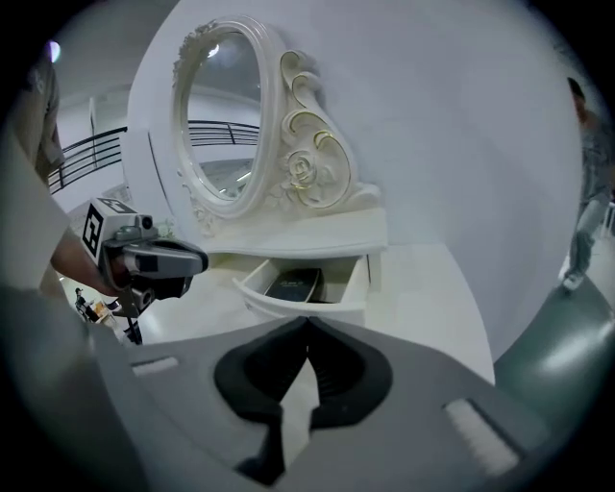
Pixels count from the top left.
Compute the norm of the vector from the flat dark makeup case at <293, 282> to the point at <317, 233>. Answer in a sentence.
My estimate is 0.078 m.

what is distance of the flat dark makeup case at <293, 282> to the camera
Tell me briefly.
Approximately 0.199 m.

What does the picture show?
A gripper faces a white dressing table with an ornate mirror and an open drawer, while a second hand-held gripper is at the left and a person stands at the right.

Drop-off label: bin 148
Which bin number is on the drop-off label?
The drop-off label says bin 148.

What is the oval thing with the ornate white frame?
It is a mirror.

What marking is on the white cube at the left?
A black and white square marker

